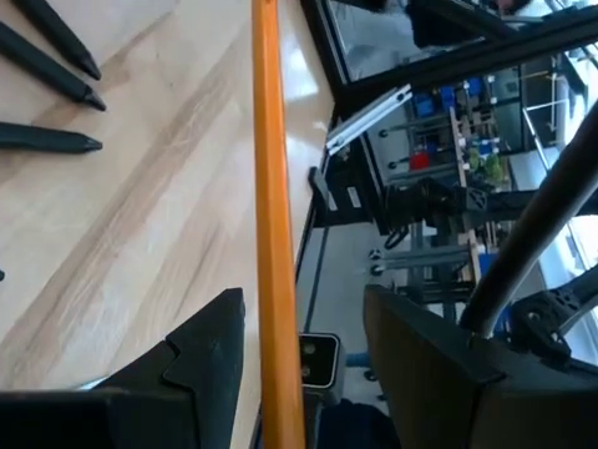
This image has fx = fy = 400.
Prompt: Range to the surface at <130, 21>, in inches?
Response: 8.6 inches

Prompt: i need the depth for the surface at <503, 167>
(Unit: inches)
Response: 183.3 inches

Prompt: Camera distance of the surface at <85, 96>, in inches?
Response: 7.0 inches

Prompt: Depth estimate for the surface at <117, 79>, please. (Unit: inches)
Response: 8.0 inches

